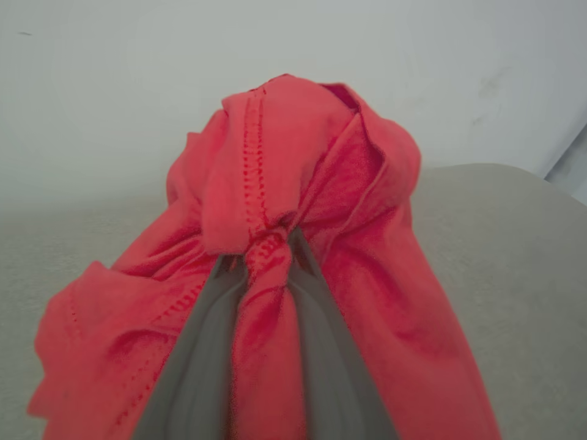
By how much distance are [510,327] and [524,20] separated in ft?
1.872

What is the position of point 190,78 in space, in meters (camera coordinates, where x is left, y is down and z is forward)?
(0.149, -0.205, 0.413)

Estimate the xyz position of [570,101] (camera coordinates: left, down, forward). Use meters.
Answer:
(-0.663, -0.284, 0.707)

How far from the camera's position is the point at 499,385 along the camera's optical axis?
24.8 centimetres

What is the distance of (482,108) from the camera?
0.630m

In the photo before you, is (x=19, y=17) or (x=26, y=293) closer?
(x=26, y=293)

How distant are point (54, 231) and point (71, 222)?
21mm

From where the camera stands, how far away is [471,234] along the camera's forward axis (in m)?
0.415

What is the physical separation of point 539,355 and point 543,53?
629 millimetres

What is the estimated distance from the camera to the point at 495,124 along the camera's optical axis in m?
0.672

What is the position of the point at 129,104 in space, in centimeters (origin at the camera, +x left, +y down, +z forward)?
(23.5, -16.7, 40.6)

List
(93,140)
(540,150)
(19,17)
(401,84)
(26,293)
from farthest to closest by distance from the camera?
(540,150) > (401,84) > (93,140) > (19,17) > (26,293)

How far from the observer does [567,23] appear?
568 mm

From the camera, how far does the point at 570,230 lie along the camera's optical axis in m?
0.475

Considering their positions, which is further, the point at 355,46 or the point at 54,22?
the point at 355,46

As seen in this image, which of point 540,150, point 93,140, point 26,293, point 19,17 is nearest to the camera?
point 26,293

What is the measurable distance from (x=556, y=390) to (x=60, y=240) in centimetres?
49.0

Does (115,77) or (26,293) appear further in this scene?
(115,77)

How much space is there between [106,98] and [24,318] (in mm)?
304

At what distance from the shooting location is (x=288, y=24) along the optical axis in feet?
1.357

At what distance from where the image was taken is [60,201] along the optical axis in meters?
0.454

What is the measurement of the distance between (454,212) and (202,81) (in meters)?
0.425

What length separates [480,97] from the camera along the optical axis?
2.001 feet
